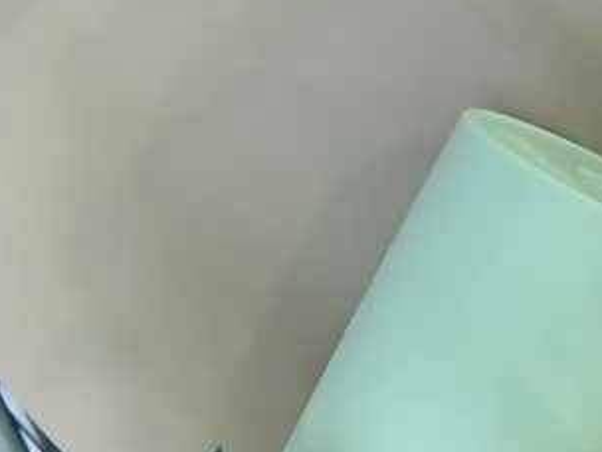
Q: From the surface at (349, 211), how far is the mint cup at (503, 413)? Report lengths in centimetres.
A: approx. 8.6 cm
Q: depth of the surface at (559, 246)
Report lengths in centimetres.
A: approx. 11.5 cm
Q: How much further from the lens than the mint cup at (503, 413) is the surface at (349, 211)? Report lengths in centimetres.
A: approx. 7.5 cm
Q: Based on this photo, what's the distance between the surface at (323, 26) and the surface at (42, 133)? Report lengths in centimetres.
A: approx. 10.5 cm
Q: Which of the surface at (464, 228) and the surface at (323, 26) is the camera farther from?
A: the surface at (323, 26)
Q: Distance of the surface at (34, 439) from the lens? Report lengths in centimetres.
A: approx. 49.8 cm
